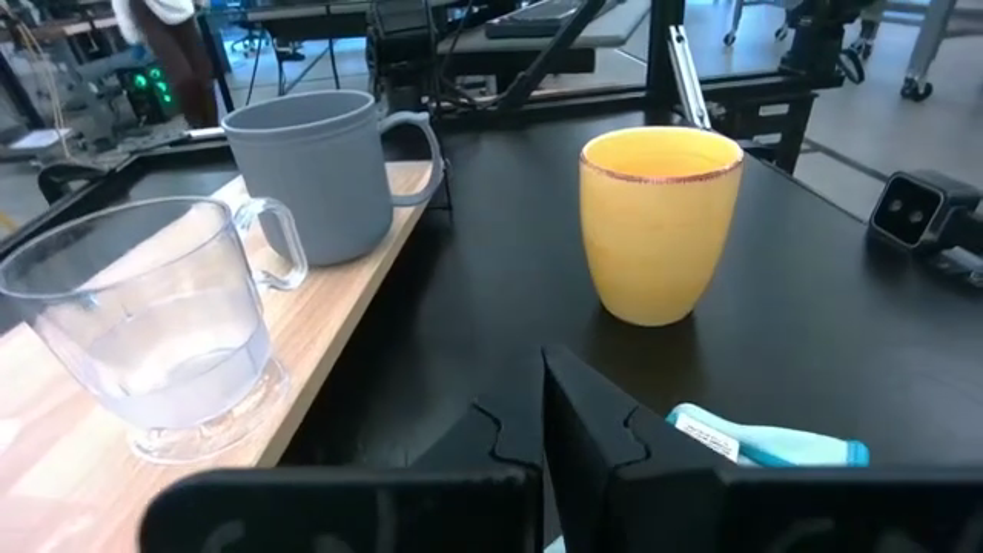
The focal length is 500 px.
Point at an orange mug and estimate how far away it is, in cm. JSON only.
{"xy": [661, 223], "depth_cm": 26.0}
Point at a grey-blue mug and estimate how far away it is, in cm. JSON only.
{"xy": [315, 169], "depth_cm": 27.5}
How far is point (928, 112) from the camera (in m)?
3.126
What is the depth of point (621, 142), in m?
0.313
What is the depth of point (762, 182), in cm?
48.1
